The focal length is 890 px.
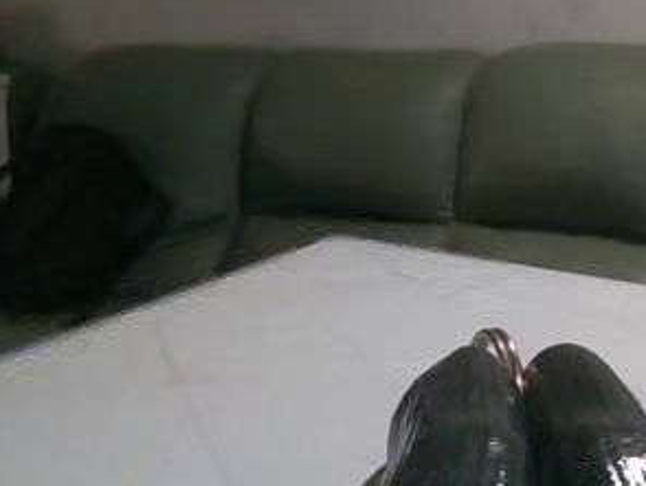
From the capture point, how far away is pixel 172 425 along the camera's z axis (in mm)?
463

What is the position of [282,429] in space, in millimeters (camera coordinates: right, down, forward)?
(-21, 96, 452)

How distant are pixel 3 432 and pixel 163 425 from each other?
78 millimetres

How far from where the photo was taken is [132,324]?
641mm

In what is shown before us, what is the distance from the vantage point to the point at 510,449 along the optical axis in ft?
0.230

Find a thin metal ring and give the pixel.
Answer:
[497,344]

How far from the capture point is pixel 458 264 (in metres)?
0.851

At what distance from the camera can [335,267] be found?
2.787 feet

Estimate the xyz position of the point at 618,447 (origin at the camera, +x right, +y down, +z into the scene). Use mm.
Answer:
(24, 16, 68)

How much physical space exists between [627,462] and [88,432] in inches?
16.67

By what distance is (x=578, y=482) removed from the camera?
66 mm

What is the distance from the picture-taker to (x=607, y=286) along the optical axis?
79.2cm

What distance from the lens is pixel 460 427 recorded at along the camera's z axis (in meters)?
0.072
